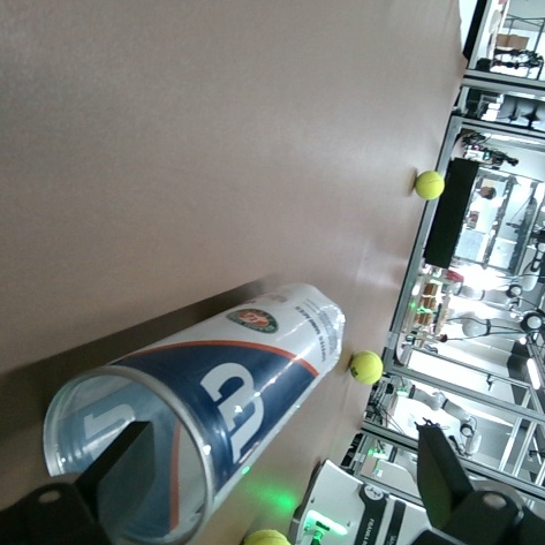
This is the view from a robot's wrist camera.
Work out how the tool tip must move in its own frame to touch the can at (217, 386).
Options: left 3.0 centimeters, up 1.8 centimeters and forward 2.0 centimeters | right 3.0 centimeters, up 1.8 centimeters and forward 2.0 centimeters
left 3.0 centimeters, up 1.8 centimeters and forward 2.0 centimeters
